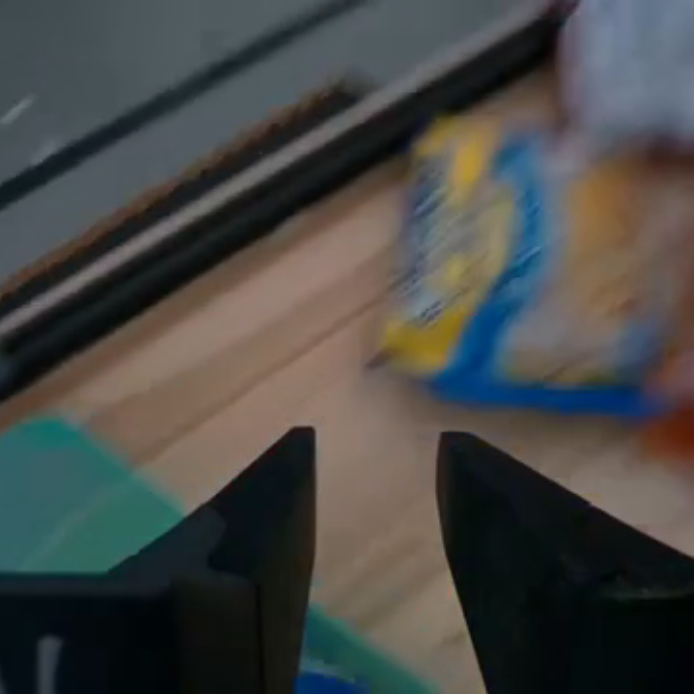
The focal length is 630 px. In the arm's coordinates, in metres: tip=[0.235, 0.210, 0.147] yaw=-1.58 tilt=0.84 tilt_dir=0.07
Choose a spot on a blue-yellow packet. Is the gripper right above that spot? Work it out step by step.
Blue-yellow packet: pixel (480, 270)
Spot straight below the gripper: (391, 586)
Gap right in the image ≈ 0.044 m
Gap up in the image ≈ 0.125 m
Image right, in the arm's axes = (cos(yaw), sin(yaw)) = (cos(-1.58), sin(-1.58)) = (-0.009, -1.000)
Image up, in the arm's axes = (-sin(yaw), cos(yaw)) = (1.000, -0.009)
Move = gap right × image right + gap up × image up = 0.044 × (-0.009, -1.000) + 0.125 × (1.000, -0.009) = (0.125, -0.045) m
New position = tip + move = (0.235, 0.210) + (0.125, -0.045) = (0.360, 0.165) m
Distance to move = √(0.125² + (-0.045)²) = 0.133 m
Lined up (within 0.02 m)? 0.133 ≥ 0.02, so no
